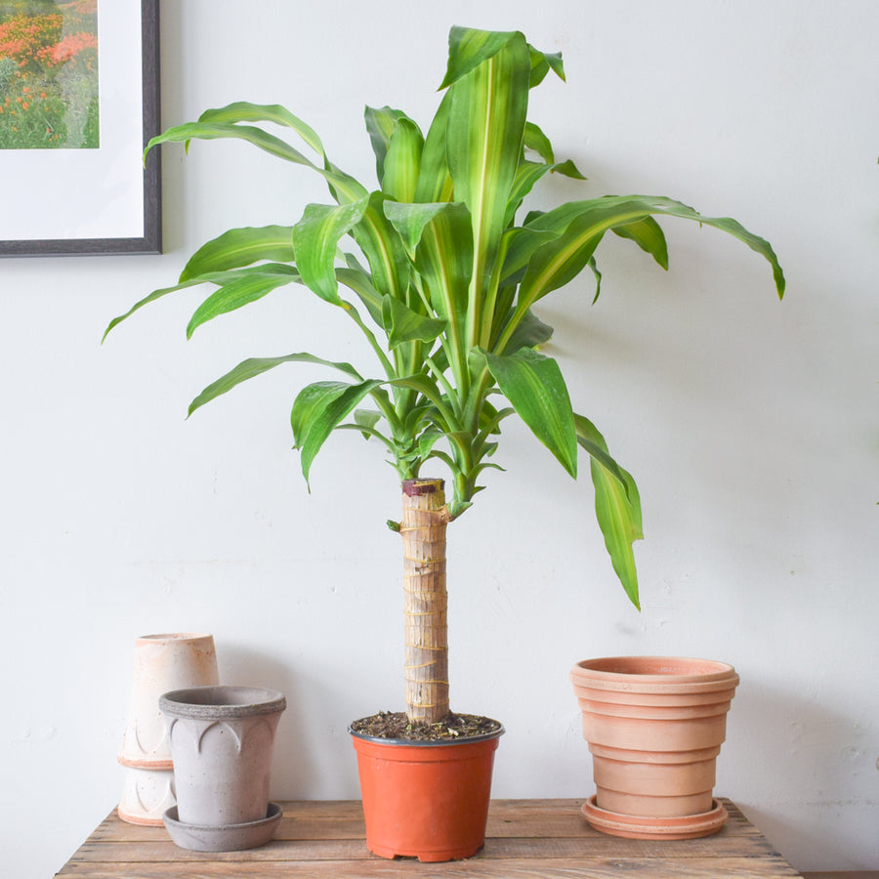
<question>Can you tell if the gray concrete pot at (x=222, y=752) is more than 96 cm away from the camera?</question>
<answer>Yep.</answer>
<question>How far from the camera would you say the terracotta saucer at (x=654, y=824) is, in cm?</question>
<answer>143</answer>
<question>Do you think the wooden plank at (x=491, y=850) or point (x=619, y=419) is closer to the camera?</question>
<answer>wooden plank at (x=491, y=850)</answer>
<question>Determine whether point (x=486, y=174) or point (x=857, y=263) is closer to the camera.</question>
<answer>point (x=486, y=174)</answer>
